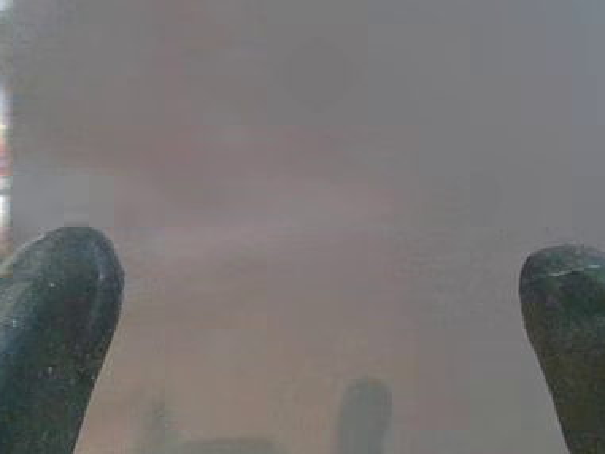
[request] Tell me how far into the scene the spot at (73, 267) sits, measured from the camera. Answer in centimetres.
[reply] 8.4 centimetres.
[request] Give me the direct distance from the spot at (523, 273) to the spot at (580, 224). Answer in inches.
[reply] 3.7 inches.
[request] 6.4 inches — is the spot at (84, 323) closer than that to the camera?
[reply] Yes.
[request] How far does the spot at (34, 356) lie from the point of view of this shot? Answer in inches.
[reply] 2.7 inches.
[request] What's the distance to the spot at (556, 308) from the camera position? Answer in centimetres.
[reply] 9.2 centimetres.
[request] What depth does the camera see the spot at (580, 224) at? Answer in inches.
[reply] 7.3 inches.
